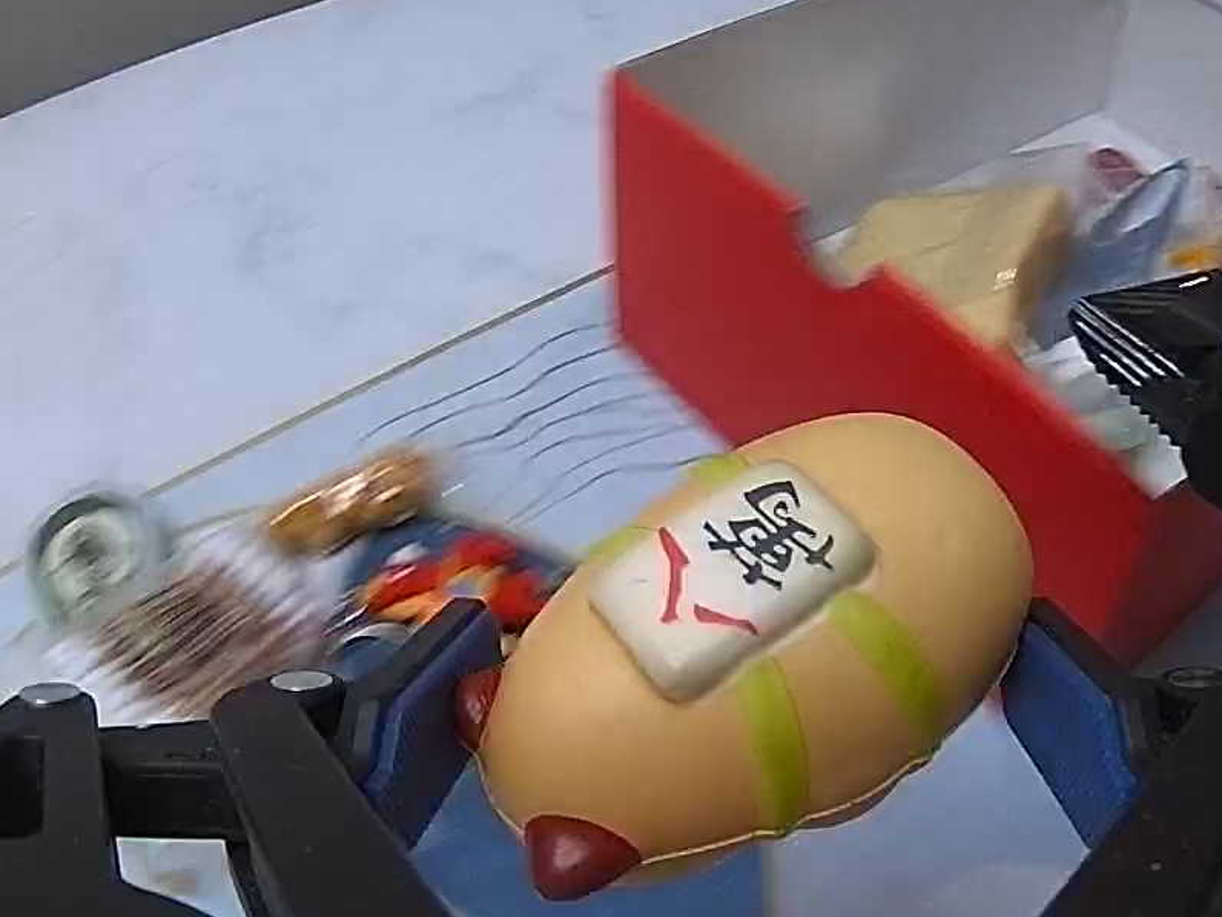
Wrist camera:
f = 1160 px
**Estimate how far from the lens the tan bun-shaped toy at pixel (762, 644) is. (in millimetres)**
116 millimetres

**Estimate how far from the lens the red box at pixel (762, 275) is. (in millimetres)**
310 millimetres

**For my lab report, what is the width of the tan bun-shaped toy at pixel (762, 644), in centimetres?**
4.1 centimetres

